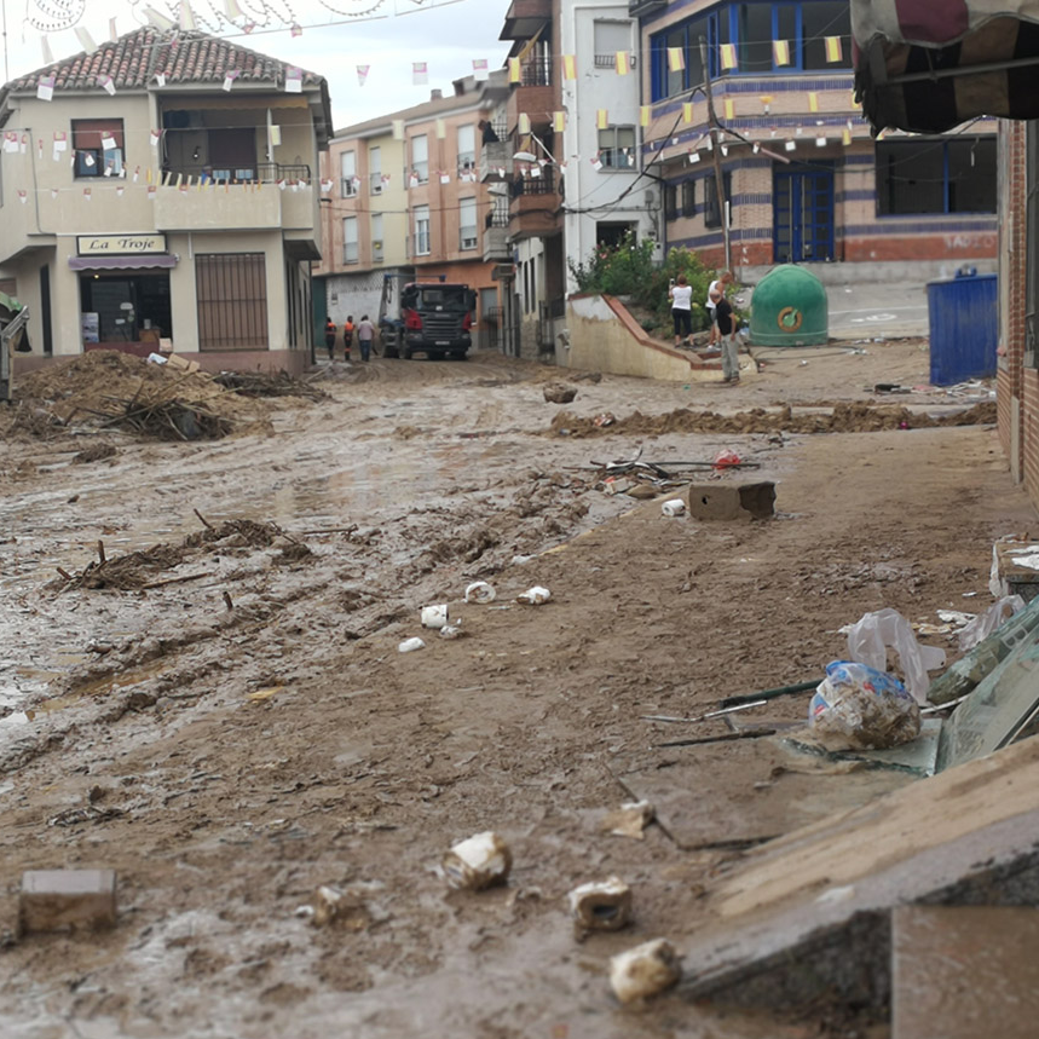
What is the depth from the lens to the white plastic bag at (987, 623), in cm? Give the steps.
Edges: (958, 646), (1020, 596)
True size across the view ≈ 34.9 cm
Size in pixels = √((1020 − 958)² + (646 − 596)²) = 80 px
Focal length ≈ 1570 px
Distance = focal length × true size ÷ size in pixels = 1570 × 34.9 ÷ 80 = 684.9 cm
